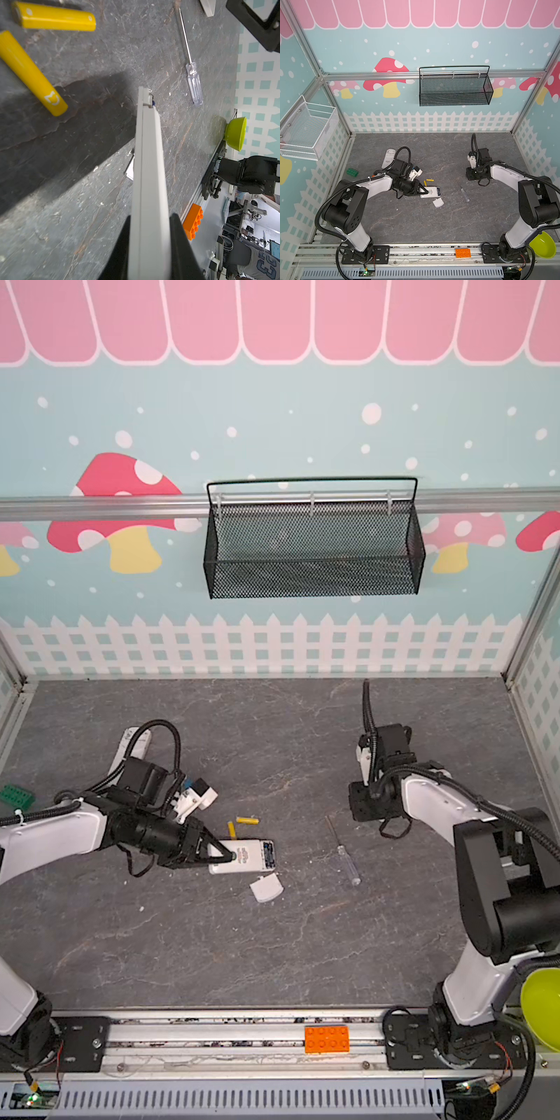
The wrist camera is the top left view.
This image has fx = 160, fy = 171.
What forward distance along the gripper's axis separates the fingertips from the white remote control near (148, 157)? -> Approximately 0.011 m.
